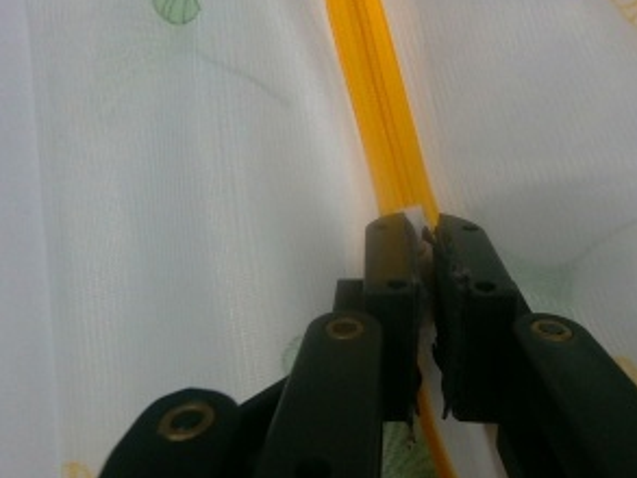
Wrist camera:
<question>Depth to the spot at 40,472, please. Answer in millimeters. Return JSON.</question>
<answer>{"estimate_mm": 113}</answer>
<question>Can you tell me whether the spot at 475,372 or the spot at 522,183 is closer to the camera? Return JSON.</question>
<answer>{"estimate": "spot at 475,372"}</answer>
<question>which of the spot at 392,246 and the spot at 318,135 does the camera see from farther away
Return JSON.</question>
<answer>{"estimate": "spot at 318,135"}</answer>
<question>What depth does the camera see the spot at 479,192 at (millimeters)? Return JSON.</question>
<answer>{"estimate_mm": 123}</answer>
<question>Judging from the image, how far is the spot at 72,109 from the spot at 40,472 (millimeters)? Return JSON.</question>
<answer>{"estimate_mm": 89}</answer>
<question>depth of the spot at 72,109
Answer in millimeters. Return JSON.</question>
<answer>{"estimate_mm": 134}</answer>
